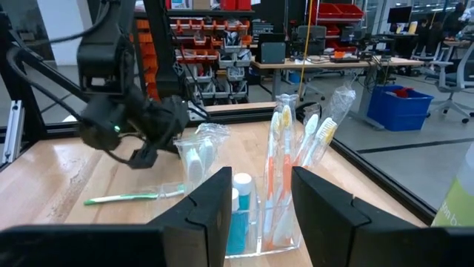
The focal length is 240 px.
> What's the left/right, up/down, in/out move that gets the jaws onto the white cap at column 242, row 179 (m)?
left 0.007, down 0.104, forward 0.170
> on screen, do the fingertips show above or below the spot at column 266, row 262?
above
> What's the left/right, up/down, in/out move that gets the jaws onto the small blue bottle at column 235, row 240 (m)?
left 0.015, down 0.174, forward 0.138
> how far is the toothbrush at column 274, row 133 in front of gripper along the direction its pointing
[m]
0.224
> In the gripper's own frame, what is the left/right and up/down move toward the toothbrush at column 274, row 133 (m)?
right 0.039, down 0.063
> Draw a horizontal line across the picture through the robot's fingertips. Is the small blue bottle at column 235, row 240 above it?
no
